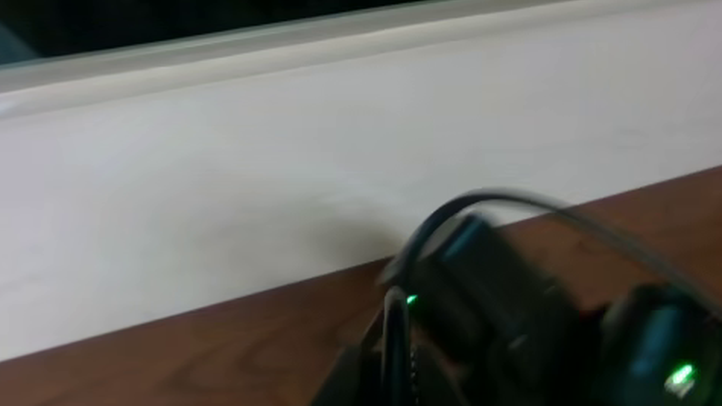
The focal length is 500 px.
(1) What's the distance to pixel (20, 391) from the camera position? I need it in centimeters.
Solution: 65.1
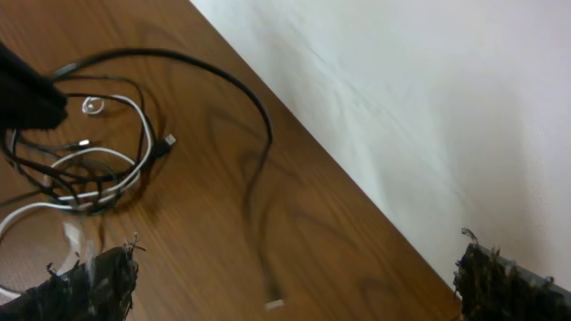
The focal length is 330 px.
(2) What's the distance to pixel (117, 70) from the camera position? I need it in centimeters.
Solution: 50.9
